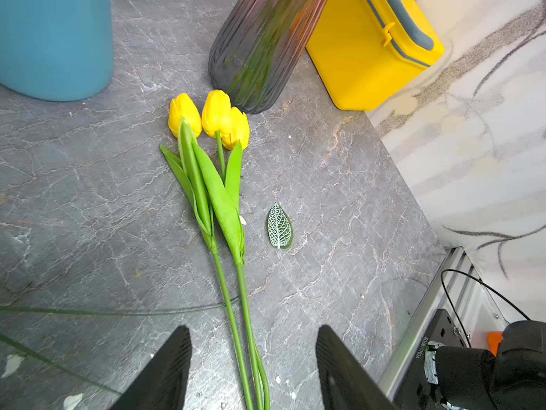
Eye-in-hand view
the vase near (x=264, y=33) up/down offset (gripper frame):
Up by 5.0in.
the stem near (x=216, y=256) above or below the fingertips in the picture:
Above.
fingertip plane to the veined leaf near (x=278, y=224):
6.9in.
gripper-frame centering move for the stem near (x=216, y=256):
Left by 1.2in / down by 1.9in.
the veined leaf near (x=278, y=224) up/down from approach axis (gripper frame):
Down by 2.2in.
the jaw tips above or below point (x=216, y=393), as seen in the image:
Above.
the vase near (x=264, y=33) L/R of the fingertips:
Right.
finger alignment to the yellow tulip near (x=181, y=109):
Left by 2.7in / up by 2.5in.
